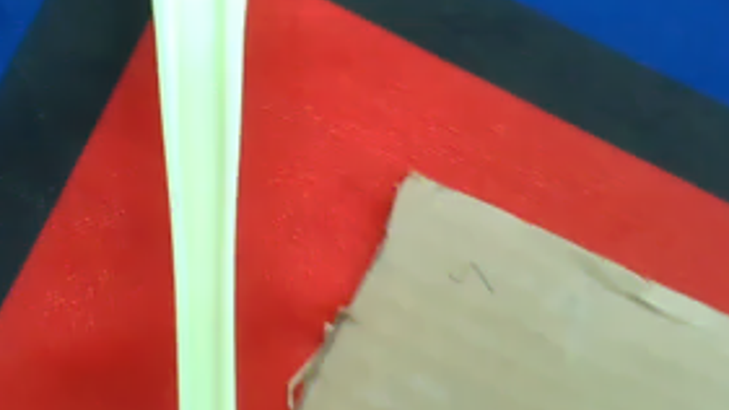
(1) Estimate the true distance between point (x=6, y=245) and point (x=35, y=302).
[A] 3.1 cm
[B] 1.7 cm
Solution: B
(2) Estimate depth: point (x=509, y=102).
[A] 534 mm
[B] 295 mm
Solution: B
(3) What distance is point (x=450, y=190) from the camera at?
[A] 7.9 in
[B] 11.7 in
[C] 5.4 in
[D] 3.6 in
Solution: B
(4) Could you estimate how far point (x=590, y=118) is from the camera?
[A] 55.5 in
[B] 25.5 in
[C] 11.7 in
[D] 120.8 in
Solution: C
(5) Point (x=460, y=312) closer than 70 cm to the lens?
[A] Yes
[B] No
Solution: A
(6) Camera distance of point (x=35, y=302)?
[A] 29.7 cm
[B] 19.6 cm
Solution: A
